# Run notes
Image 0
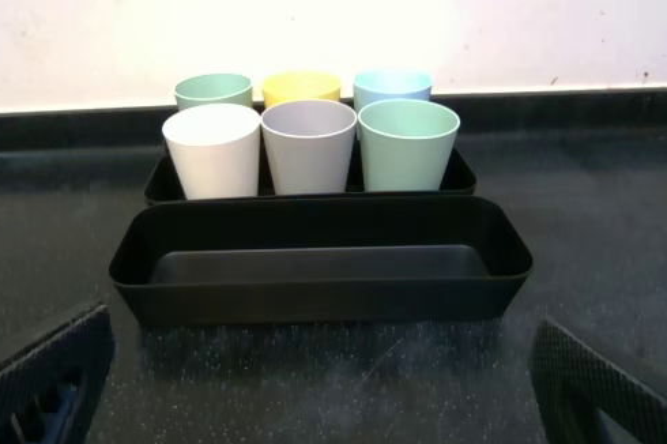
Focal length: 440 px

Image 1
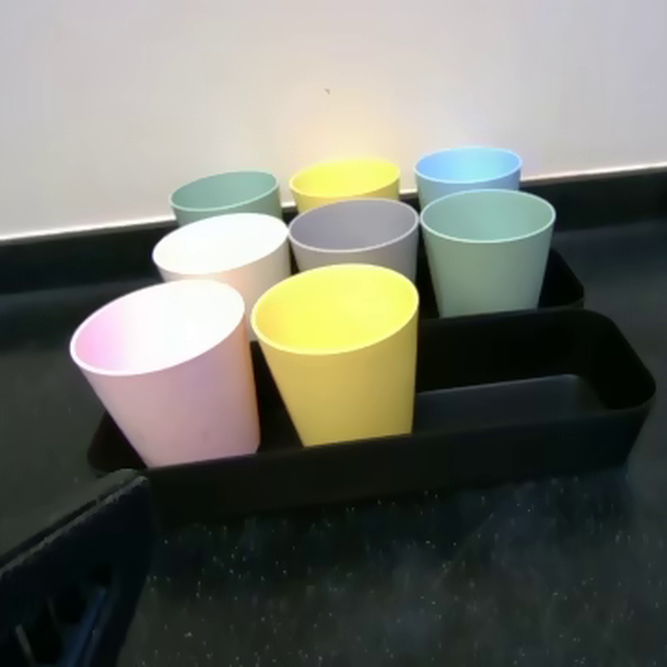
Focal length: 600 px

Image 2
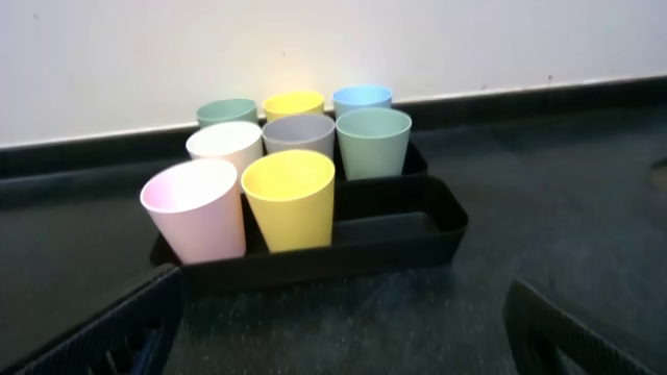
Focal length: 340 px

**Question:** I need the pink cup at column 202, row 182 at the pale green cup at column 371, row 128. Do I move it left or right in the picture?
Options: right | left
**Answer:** right

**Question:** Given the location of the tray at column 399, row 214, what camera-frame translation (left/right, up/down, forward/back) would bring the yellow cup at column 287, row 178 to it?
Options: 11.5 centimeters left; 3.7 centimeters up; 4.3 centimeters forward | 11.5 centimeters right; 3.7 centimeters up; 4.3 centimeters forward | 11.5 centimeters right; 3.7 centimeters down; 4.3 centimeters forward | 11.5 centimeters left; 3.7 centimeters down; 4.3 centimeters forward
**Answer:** 11.5 centimeters right; 3.7 centimeters down; 4.3 centimeters forward

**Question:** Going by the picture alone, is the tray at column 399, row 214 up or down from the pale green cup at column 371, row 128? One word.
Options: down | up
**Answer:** down

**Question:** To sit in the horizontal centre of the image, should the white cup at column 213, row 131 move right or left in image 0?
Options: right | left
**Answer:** right

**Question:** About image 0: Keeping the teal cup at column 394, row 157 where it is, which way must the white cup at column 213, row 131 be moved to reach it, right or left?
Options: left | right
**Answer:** right

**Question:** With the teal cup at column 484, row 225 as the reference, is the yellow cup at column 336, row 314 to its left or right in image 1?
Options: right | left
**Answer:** left

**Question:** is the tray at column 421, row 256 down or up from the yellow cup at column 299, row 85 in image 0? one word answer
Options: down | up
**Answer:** down

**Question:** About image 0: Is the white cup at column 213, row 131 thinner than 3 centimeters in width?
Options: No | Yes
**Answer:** No

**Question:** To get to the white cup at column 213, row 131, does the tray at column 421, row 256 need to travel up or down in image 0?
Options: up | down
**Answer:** up

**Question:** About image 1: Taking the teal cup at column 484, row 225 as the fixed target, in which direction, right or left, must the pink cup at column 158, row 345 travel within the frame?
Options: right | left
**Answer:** right

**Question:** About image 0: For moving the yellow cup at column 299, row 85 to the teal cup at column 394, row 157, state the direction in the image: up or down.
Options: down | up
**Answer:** down

